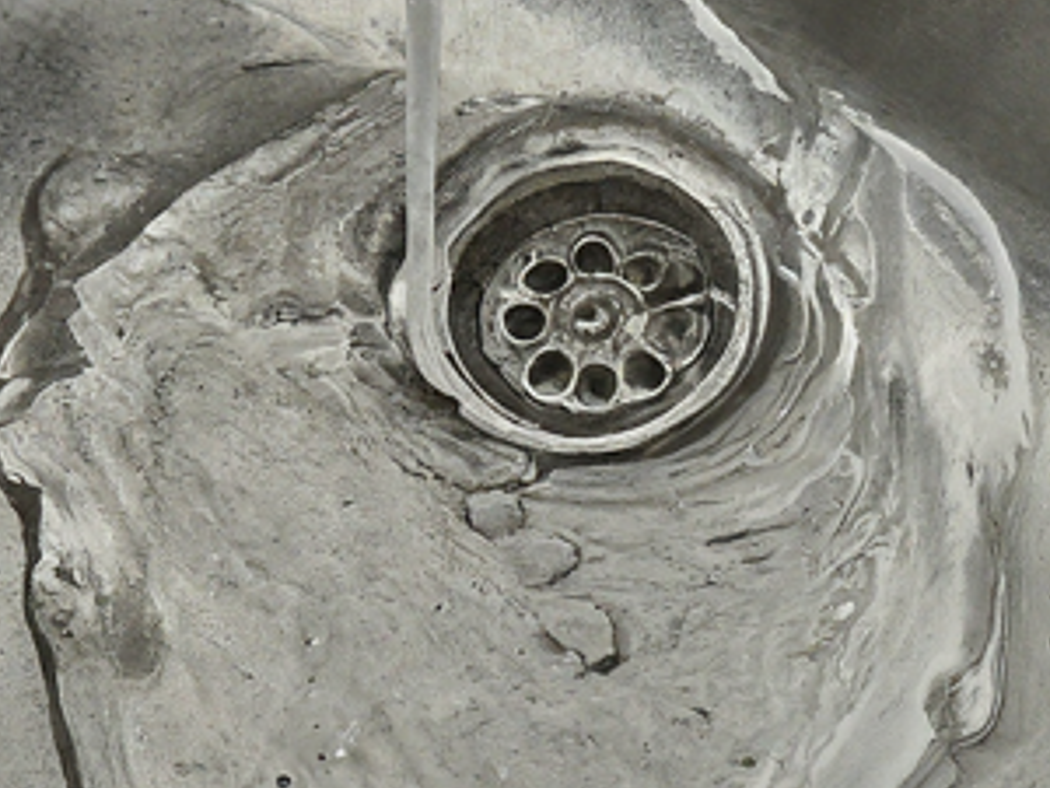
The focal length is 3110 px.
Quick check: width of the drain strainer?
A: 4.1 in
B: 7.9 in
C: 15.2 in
A: 4.1 in
